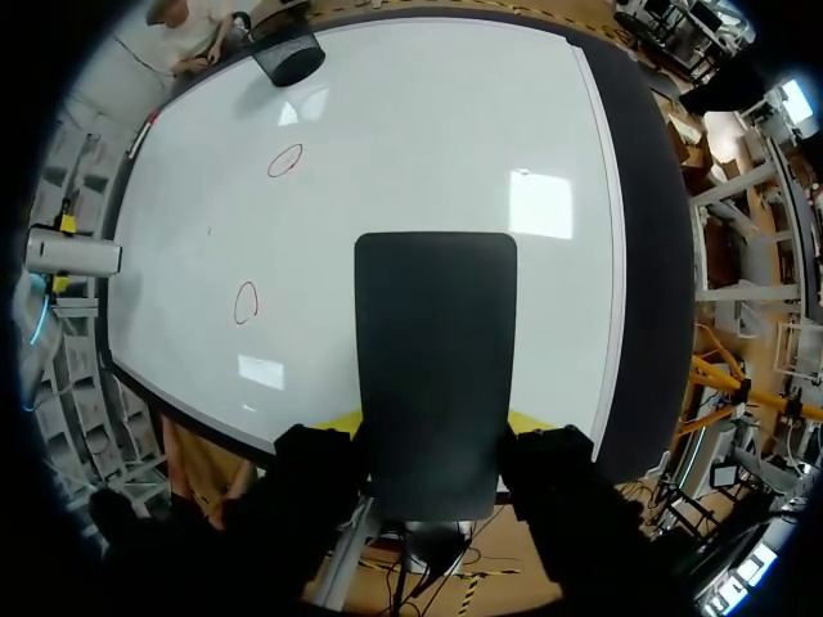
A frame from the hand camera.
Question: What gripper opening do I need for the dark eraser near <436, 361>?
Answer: About 49 millimeters across.

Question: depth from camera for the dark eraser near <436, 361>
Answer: 83 millimeters or so.

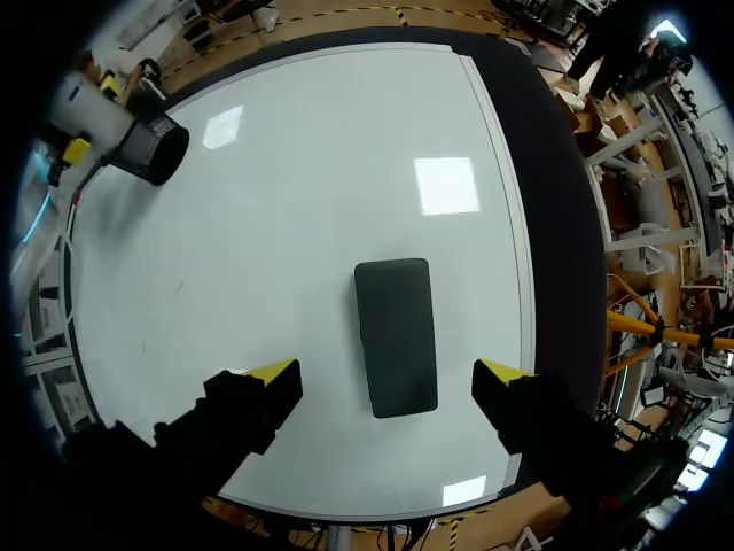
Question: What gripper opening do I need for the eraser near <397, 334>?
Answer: About 46 millimeters across.

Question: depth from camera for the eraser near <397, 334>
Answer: 148 millimeters or so.

